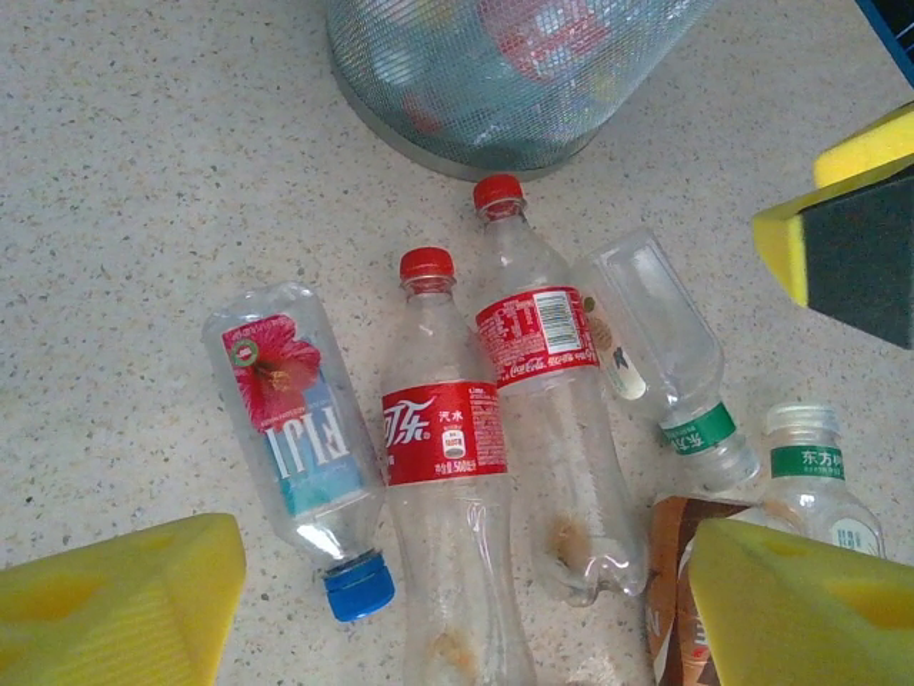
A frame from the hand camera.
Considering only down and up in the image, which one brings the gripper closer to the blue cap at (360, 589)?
down
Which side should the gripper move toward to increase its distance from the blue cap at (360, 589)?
right
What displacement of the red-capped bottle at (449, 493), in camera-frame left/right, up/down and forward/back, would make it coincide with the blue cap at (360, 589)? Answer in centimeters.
4.0 centimeters to the left, then 4.2 centimeters down, then 0.8 centimeters back
